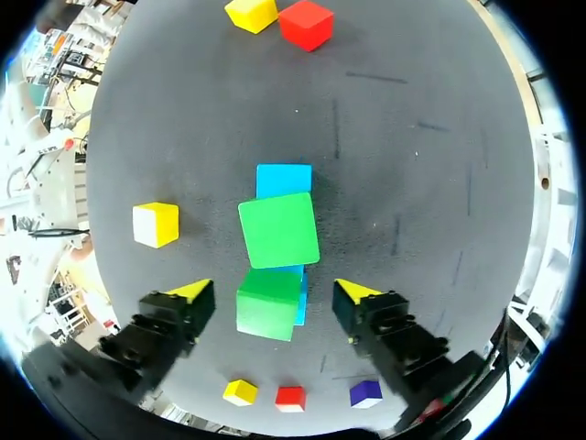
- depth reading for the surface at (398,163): 11.6 cm
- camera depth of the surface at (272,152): 13.0 cm
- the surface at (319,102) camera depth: 11.8 cm
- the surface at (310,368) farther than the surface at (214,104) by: 2.9 cm
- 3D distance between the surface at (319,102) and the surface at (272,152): 5.0 cm
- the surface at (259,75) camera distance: 12.1 cm
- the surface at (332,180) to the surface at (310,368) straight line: 19.2 cm
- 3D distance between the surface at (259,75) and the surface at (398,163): 12.2 cm
